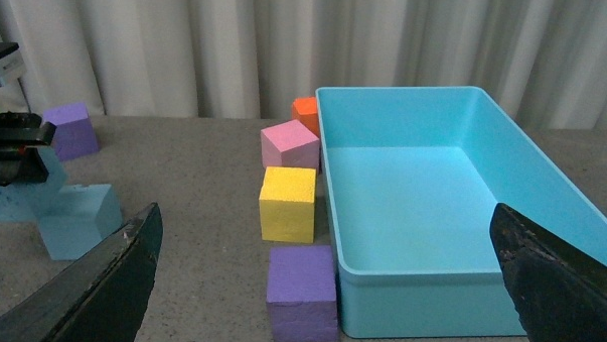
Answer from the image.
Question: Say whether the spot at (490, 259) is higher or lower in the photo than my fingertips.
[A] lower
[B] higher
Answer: [A]

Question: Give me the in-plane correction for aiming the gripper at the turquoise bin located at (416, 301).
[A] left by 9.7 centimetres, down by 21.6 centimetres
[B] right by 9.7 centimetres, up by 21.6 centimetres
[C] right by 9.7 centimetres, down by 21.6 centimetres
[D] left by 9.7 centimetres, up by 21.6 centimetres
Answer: [C]

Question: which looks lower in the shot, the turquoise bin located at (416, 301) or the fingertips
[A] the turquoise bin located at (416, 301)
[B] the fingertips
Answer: [A]

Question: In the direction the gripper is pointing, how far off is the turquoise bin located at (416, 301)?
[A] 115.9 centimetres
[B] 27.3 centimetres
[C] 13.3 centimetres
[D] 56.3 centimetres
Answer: [C]

